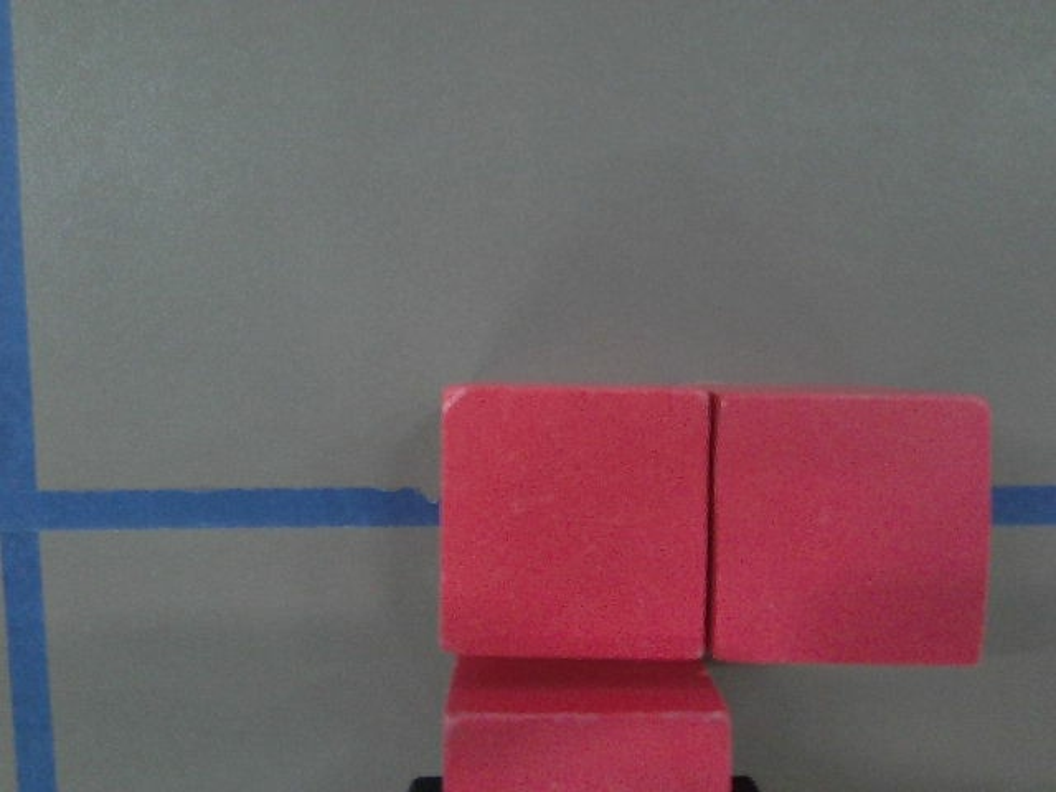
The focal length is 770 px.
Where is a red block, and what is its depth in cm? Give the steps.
Location: (573, 543)
Edges: (571, 657), (576, 387)
Size in the image = √((576 − 571)² + (657 − 387)²) = 270 px
Real size ≈ 5.1 cm
Depth = focal length × real size ÷ size in the image = 770 × 5.1 ÷ 270 = 14.5 cm
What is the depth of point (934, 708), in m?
0.194
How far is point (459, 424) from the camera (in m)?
0.142
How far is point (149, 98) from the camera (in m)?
0.186
